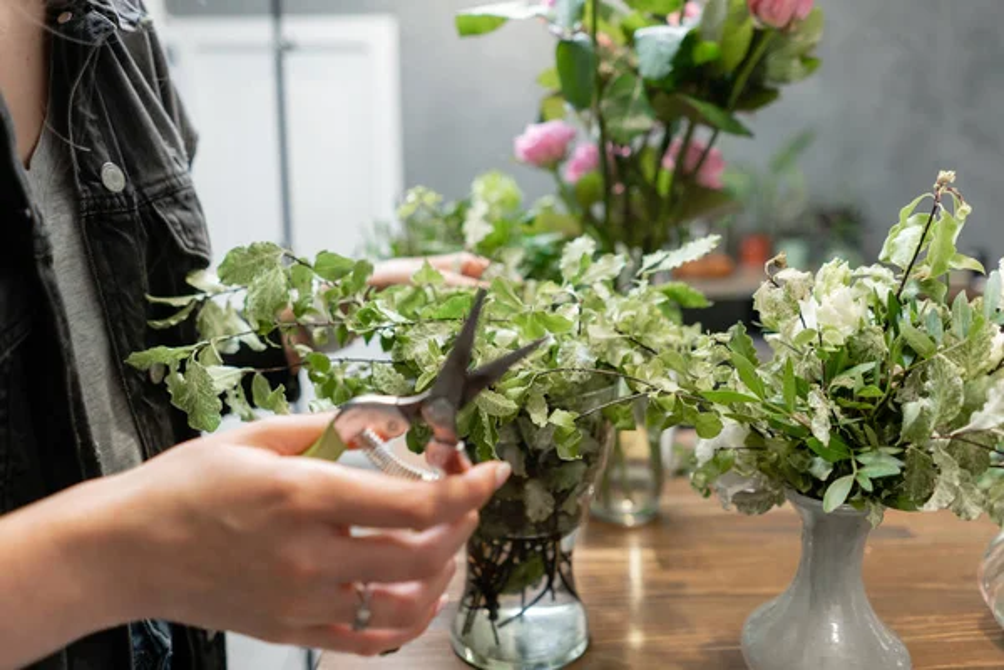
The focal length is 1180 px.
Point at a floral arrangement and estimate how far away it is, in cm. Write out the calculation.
Pixel: (419, 344)
Edge pixels: (153, 324), (670, 389)
Span in the image = √((670 - 153)² + (389 - 324)²) = 521 px
Actual span ≈ 41.8 cm
Distance = focal length · actual span / span in the image = 1180 · 41.8 / 521 = 94.7 cm
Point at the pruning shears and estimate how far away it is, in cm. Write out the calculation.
Pixel: (424, 406)
Edge pixels: (308, 456), (544, 339)
Span in the image = √((544 - 308)² + (456 - 339)²) = 263 px
Actual span ≈ 16.4 cm
Distance = focal length · actual span / span in the image = 1180 · 16.4 / 263 = 73.6 cm
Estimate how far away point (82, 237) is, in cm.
98.7
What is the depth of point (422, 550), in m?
0.70
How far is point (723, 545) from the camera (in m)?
1.26
